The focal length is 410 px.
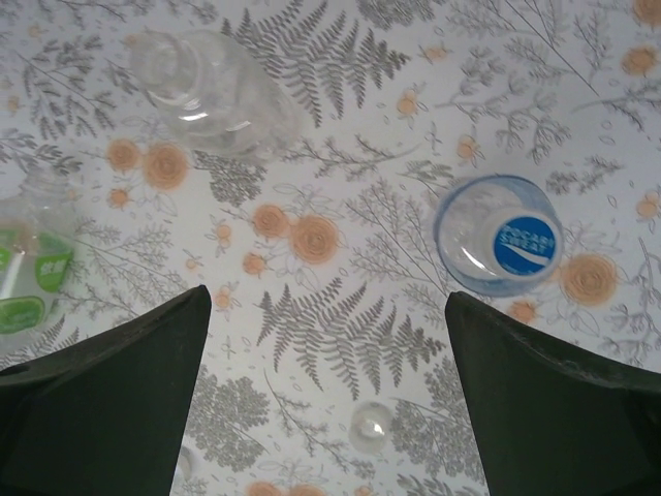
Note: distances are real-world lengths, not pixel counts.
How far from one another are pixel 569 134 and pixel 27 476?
35.1 centimetres

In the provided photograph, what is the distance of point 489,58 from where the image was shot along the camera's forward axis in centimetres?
30.7

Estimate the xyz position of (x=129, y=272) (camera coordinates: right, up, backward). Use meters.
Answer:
(-0.185, -0.024, -0.368)

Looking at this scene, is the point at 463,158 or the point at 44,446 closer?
the point at 44,446

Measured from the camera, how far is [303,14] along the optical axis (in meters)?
0.33

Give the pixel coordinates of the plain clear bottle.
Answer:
(210,91)

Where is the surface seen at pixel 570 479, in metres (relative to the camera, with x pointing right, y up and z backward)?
(0.044, -0.043, -0.075)

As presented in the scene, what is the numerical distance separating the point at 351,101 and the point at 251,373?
9.70 inches

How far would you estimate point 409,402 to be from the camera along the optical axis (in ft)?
1.11

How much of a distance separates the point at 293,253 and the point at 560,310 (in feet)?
0.71

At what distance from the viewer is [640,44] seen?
29.1 centimetres

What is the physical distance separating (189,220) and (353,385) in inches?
7.93

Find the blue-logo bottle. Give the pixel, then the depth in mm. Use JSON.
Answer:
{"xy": [499, 247], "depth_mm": 167}

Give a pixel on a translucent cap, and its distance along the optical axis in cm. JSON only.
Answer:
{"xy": [370, 425], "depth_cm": 34.5}

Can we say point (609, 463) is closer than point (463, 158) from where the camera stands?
Yes

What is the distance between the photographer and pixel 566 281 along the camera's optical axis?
1.023 ft

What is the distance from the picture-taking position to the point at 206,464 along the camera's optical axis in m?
0.37

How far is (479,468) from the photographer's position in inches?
13.14

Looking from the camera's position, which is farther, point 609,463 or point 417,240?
point 417,240

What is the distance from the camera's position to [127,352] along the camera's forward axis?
0.09 metres
